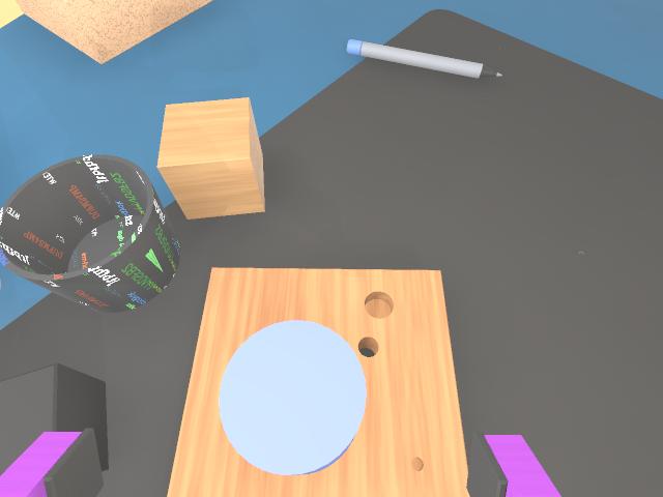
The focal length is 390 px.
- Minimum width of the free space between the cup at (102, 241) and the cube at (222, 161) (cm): 0.6
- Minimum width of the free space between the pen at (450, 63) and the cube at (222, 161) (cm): 12.1
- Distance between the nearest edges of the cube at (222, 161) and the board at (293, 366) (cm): 4.4
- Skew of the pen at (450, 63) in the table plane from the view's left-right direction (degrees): 19
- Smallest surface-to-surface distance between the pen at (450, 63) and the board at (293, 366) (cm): 17.6
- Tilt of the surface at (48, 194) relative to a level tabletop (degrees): 85
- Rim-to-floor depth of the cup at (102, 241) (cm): 4.3
